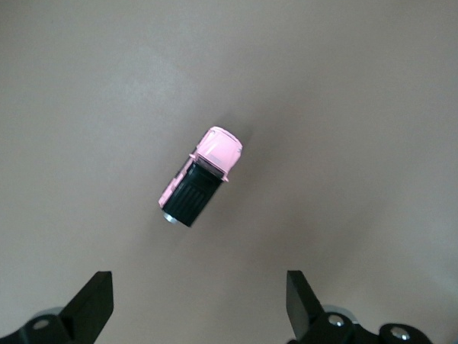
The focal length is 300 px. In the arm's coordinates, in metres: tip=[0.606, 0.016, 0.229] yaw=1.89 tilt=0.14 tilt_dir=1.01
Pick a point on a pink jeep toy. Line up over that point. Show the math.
Pink jeep toy: pixel (206, 168)
Spot straight below the gripper: (195, 185)
Gap right in the picture ~ 0.014 m
Gap up in the picture ~ 0.021 m
Picture right, in the arm's axes = (cos(yaw), sin(yaw)) = (cos(1.89), sin(1.89)) = (-0.314, 0.949)
Picture up, in the arm's axes = (-sin(yaw), cos(yaw)) = (-0.949, -0.314)
Move = gap right * picture right + gap up * picture up = 0.014 * (-0.314, 0.949) + 0.021 * (-0.949, -0.314) = (-0.024, 0.007) m
New position = tip + move = (0.606, 0.016) + (-0.024, 0.007) = (0.582, 0.023) m
Distance to move = sqrt((-0.024)**2 + 0.007**2) = 0.025 m
Already lined up (within 0.02 m)? 0.025 >= 0.02, so no
